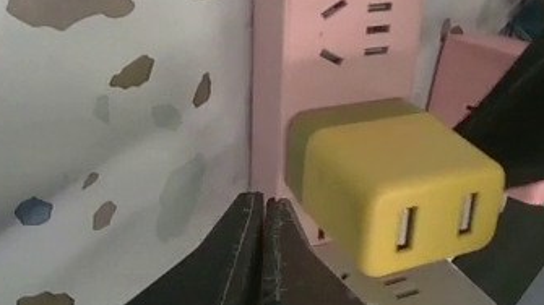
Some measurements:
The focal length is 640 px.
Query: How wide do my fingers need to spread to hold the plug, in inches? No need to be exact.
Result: 2
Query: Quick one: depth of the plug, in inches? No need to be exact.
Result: 6
